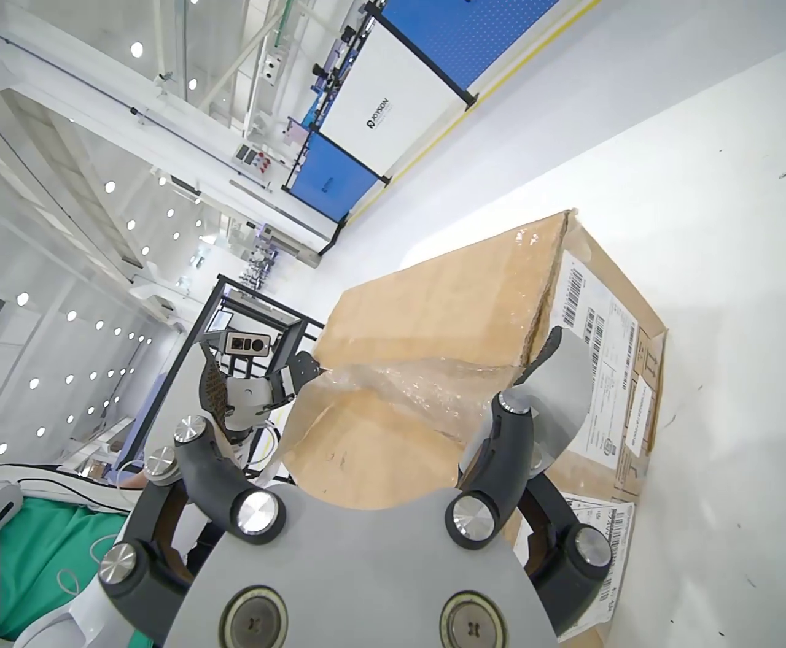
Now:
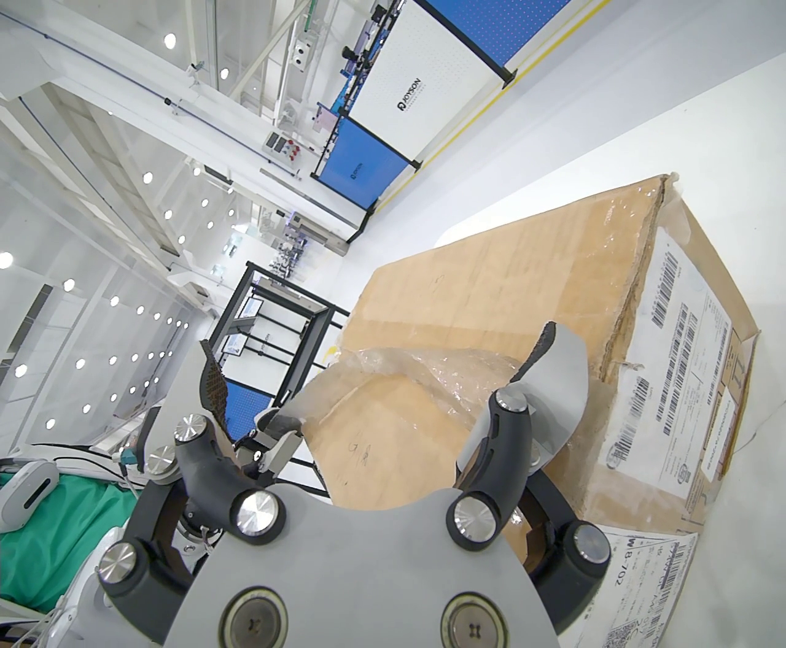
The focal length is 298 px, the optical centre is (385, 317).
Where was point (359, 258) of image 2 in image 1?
[331, 269]
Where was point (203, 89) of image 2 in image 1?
[171, 99]
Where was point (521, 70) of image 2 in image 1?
[482, 94]
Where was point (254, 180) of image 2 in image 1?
[223, 191]
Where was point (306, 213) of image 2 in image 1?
[277, 225]
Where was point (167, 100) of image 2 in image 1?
[133, 110]
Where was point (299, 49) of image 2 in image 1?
[270, 63]
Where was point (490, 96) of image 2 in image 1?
[454, 117]
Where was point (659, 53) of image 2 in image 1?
[606, 82]
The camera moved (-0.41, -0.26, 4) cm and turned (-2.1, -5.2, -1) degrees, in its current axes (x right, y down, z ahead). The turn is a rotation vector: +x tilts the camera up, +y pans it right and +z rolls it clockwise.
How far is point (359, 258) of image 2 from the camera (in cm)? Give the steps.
Match in image 1: (331, 269)
Lens distortion: small
With the camera's turn undone = (331, 269) rotated by (2.1, 5.2, 1) degrees = (359, 258)
Parallax in x = 359 - 359 = 0 px, too small to triangulate
Estimated depth ≈ 419.7 cm
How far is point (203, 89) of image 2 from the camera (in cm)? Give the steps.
Match in image 1: (171, 99)
Lens distortion: too large to triangulate
Estimated depth ≈ 339.6 cm
